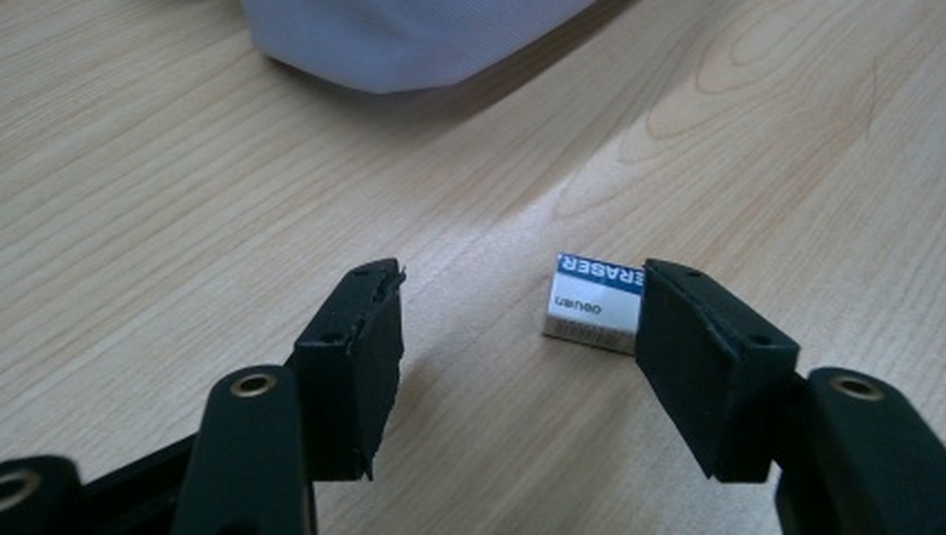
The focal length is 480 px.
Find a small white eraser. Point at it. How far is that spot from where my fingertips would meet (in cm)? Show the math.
Where the fingertips would meet: at (517, 295), depth ~ 11.2 cm
Small white eraser: at (594, 302), depth ~ 11.6 cm
Ahead = object depth - fingertip depth = 11.6 - 11.2 = 0.4 cm
Right of the fingertips ~ 1.9 cm
Down from the fingertips ~ 0.2 cm
Distance = sqrt(ahead**2 + right**2 + down**2) = sqrt(0.4**2 + 1.9**2 + 0.2**2) = 2.0 cm
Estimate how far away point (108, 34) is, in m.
0.178
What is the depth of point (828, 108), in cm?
16.2
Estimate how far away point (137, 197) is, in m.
0.140
